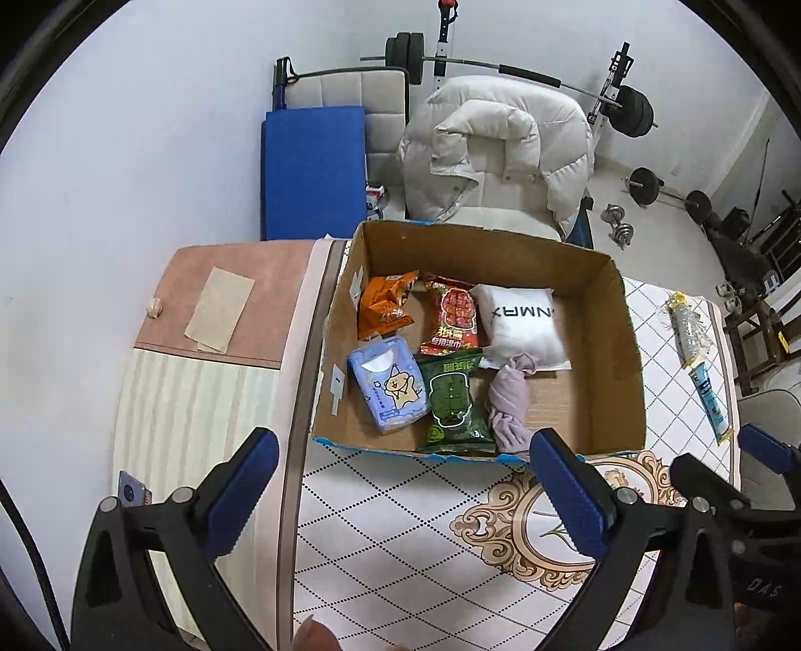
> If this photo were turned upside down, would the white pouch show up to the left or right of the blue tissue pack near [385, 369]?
Left.
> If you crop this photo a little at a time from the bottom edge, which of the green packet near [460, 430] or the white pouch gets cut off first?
The green packet.
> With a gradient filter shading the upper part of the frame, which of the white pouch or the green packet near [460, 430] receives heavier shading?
The white pouch.
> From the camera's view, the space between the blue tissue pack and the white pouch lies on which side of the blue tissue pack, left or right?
Right.
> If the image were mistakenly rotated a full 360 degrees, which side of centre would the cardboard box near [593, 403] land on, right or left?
Right.
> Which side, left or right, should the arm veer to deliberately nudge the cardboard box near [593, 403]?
Right.
